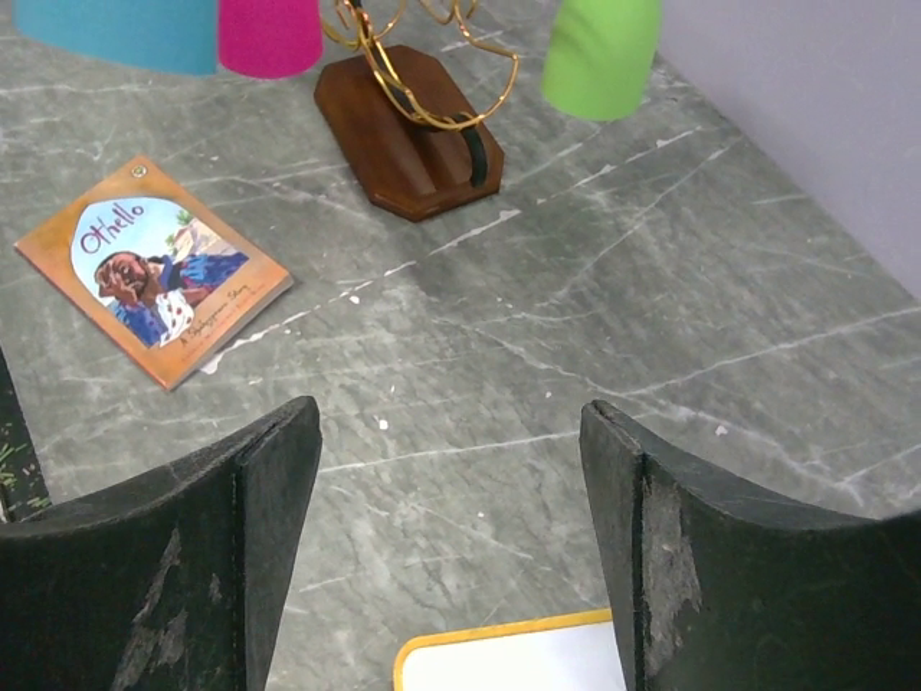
what is distance of the whiteboard to the camera
In mm, please. Roughly is fine.
291 millimetres
Give me the width of the book near 164,277, please. In mm, please. Roughly is fine.
131 millimetres
